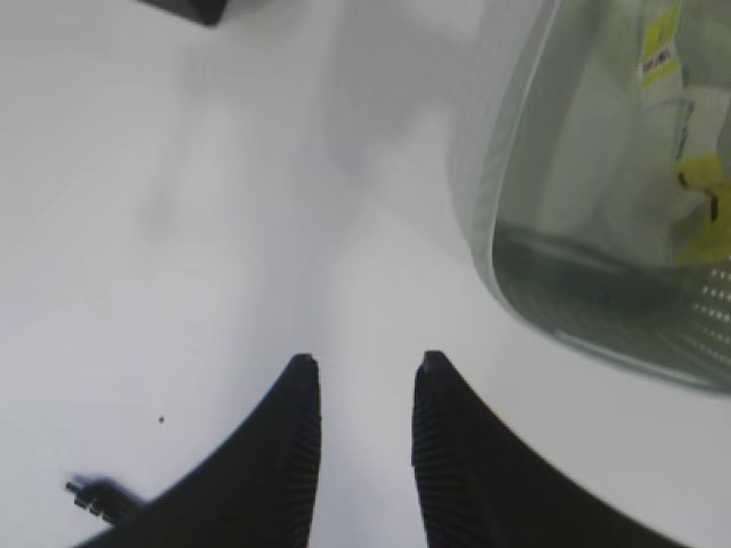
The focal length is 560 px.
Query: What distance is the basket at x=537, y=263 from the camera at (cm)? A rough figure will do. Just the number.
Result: 30
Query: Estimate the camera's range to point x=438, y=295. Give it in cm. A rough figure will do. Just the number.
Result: 30
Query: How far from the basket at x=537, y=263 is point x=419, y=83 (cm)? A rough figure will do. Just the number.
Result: 12
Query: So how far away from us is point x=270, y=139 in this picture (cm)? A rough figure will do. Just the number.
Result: 30
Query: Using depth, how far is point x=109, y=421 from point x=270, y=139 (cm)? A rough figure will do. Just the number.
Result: 18
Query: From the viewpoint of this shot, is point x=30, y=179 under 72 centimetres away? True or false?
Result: True.
